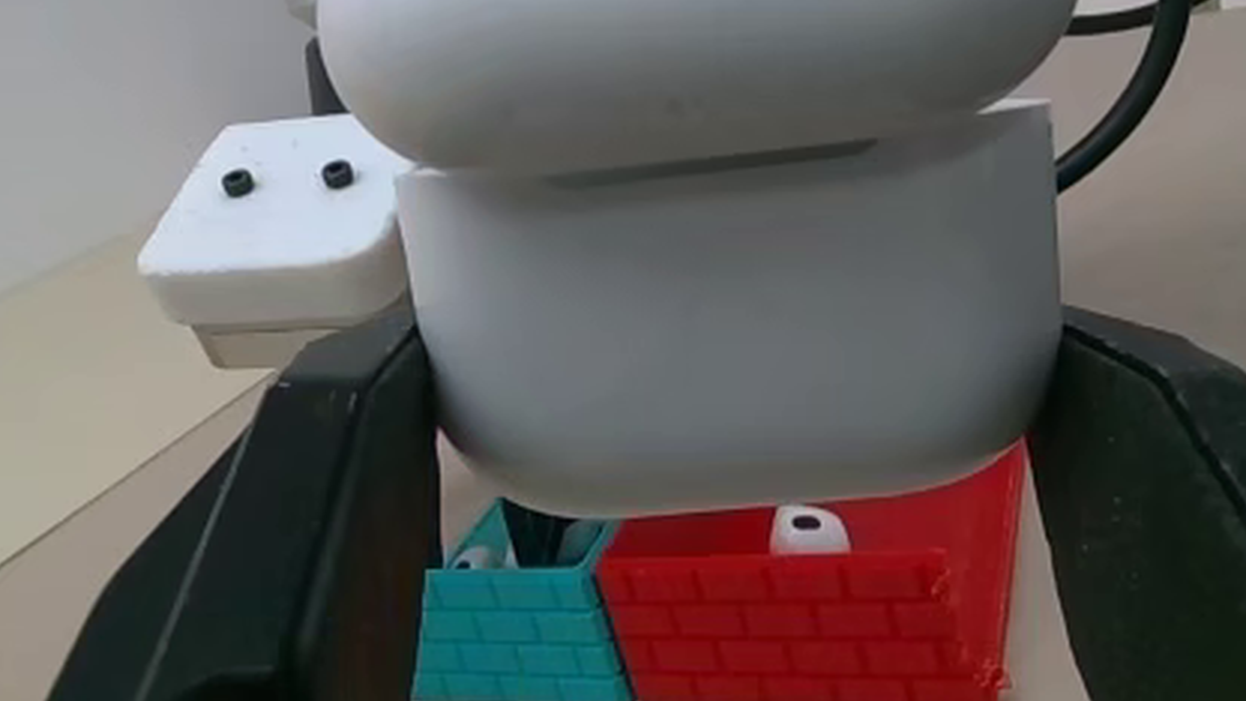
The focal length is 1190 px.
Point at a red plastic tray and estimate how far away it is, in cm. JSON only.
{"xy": [891, 624], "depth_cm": 21.0}
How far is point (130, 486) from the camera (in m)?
0.42
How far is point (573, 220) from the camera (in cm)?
8.6
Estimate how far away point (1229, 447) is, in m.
0.07
